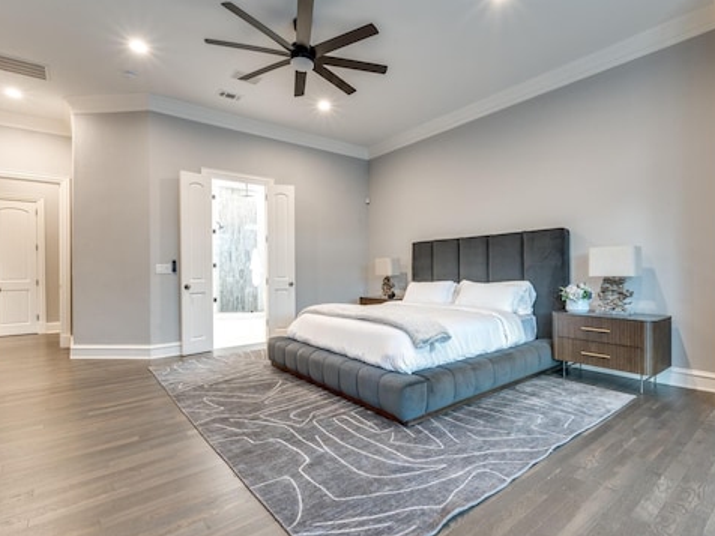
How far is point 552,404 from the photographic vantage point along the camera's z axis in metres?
3.02

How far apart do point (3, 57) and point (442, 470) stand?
5.74m

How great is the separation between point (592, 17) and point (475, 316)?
113 inches

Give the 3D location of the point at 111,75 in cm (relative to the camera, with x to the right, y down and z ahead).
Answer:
(-274, -218, 472)

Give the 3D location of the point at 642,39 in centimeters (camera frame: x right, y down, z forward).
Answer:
(274, -219, 349)

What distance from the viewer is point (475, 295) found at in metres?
4.37

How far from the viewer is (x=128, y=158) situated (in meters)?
5.35

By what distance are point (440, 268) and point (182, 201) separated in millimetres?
3567

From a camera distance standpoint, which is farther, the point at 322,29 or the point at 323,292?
the point at 323,292

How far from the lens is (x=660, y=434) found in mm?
2404

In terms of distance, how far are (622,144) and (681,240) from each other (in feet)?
3.67

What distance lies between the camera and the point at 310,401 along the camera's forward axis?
3.32 metres

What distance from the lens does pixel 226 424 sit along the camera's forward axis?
2.93 m

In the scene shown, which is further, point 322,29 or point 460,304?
point 460,304

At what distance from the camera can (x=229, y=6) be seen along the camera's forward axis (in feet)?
9.42

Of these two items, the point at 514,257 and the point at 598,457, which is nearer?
the point at 598,457

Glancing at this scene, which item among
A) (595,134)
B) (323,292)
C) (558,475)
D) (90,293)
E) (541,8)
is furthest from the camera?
(323,292)

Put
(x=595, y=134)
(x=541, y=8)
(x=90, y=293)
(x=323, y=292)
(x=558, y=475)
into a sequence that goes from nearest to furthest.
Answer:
(x=558, y=475), (x=541, y=8), (x=595, y=134), (x=90, y=293), (x=323, y=292)

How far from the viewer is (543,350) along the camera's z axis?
3727 mm

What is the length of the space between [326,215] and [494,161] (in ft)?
9.67

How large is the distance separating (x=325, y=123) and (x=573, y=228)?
12.6 ft

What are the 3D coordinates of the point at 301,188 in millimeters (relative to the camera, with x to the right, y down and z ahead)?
(-871, -1289, 6438)

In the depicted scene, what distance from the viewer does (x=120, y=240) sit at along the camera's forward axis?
5348mm
